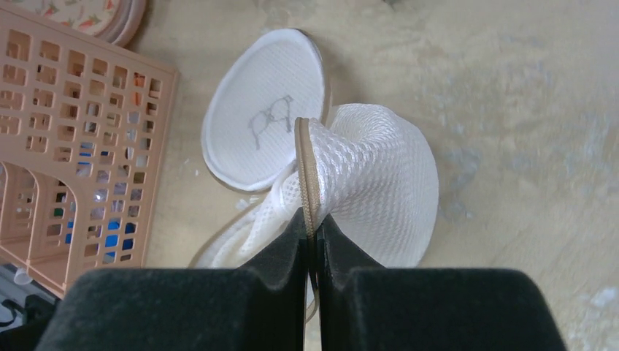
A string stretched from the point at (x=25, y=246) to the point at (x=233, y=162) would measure 0.317 metres.
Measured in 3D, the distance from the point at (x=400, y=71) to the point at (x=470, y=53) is 0.054 metres.
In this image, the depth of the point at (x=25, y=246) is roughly 0.398 metres.
